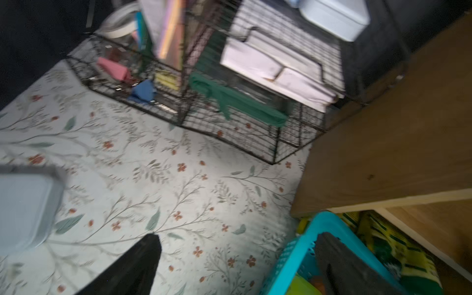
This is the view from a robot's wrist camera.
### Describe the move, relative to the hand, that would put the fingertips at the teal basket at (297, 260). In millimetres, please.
right by 73mm / down by 112mm / forward by 55mm

